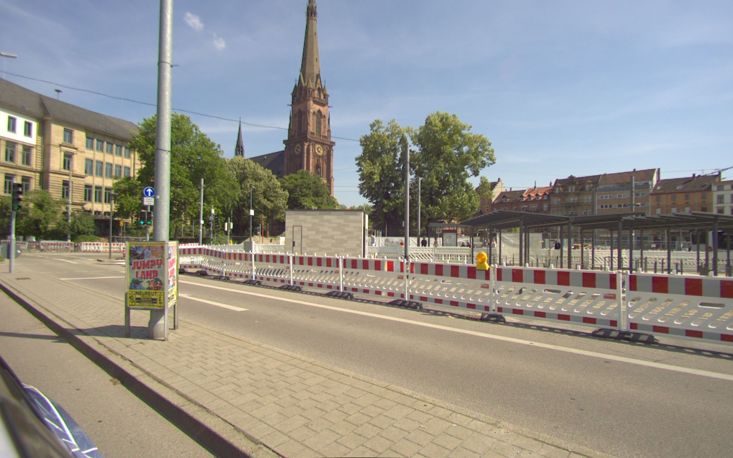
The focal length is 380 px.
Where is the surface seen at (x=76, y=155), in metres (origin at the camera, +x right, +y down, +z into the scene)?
(-46.36, -11.49, 62.10)

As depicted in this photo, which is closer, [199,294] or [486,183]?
[199,294]

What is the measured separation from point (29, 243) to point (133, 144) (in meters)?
19.2

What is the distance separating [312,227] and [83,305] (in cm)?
1094

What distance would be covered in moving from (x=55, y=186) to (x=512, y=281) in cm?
7263

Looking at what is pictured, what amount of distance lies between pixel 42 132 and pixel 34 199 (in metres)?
14.1

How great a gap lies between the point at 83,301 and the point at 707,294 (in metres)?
11.3

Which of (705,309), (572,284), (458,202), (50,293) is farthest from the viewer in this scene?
(458,202)

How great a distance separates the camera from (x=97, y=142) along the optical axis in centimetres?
6638

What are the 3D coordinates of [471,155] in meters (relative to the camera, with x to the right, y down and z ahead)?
(16.07, -10.20, 55.34)

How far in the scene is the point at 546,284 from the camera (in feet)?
23.1

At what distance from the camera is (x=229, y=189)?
62.6 m

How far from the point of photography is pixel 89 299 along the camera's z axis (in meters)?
8.22

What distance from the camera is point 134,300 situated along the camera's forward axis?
896 cm

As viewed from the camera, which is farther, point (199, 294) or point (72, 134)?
point (72, 134)

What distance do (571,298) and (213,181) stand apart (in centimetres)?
5689

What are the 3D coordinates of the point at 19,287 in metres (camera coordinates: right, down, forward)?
(-9.45, 1.61, 10.54)

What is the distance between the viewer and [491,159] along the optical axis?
55103 mm

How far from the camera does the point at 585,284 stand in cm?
656

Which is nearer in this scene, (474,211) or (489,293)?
(489,293)

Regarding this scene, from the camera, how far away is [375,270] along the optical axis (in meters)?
9.68

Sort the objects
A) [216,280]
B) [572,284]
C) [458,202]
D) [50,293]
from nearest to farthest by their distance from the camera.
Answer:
1. [572,284]
2. [50,293]
3. [216,280]
4. [458,202]

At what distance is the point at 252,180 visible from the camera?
70.2 meters
